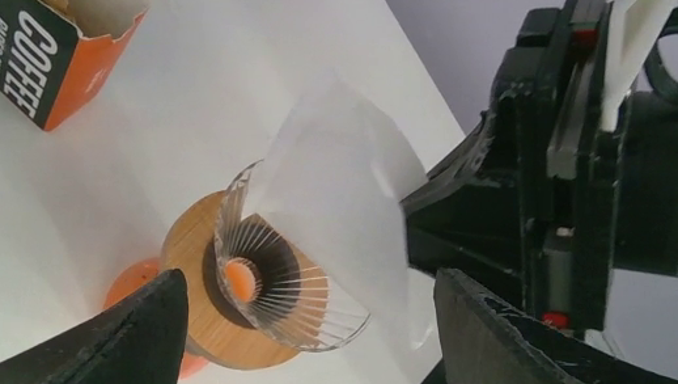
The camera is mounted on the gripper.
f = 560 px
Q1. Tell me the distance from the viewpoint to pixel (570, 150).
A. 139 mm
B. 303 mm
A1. A

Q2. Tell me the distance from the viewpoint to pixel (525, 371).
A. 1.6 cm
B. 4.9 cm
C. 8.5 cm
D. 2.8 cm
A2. C

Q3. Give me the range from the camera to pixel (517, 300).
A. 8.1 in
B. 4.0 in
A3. A

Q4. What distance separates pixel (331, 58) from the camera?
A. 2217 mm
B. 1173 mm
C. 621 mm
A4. C

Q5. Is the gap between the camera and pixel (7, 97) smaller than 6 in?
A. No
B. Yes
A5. A

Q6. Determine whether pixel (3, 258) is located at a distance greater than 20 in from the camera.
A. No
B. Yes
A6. A

